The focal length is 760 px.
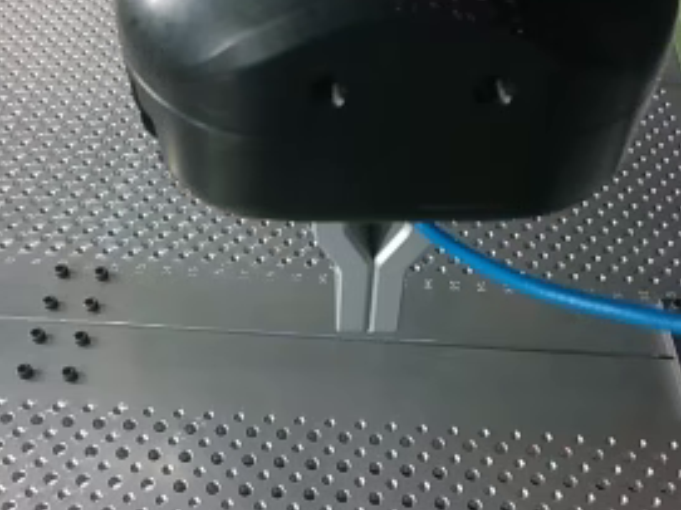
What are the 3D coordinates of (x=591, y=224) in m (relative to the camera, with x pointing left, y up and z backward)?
(-0.202, 0.024, -0.627)

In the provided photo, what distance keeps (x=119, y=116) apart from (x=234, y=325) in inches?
10.45

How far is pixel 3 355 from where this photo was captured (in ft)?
1.694

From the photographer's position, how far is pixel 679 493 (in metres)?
0.472

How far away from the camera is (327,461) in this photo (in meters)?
0.475

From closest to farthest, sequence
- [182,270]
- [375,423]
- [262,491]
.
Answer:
[262,491] < [375,423] < [182,270]

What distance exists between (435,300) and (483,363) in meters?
0.062

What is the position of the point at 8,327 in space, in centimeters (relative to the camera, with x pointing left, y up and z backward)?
(23.6, -5.2, -53.3)

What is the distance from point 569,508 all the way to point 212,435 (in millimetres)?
224

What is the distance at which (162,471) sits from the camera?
46.5 cm

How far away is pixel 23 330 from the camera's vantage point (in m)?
0.531

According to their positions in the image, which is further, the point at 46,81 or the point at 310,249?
the point at 46,81

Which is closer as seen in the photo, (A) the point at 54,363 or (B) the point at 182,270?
(A) the point at 54,363

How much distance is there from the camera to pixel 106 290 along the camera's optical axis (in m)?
0.559

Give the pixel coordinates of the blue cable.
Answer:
[569,297]

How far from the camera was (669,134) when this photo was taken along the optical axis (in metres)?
0.709

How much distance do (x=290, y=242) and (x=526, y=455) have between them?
0.784 ft

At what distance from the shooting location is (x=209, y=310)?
552 mm
